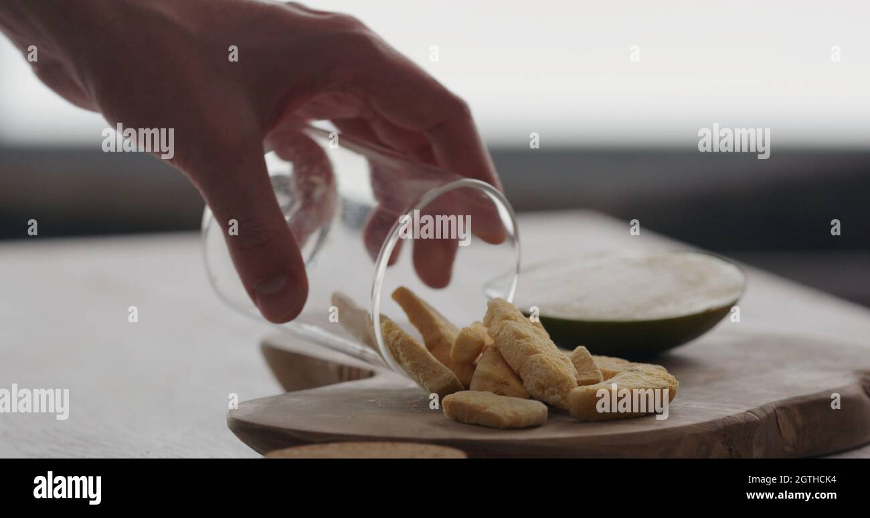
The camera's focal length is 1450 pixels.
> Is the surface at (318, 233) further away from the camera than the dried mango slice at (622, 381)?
Yes
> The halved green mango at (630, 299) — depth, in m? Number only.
0.620
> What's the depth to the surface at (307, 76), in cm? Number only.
56.7
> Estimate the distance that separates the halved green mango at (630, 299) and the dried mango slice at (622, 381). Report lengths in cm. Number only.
11.2
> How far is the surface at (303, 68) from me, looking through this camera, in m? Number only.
0.565
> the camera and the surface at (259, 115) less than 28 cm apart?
No
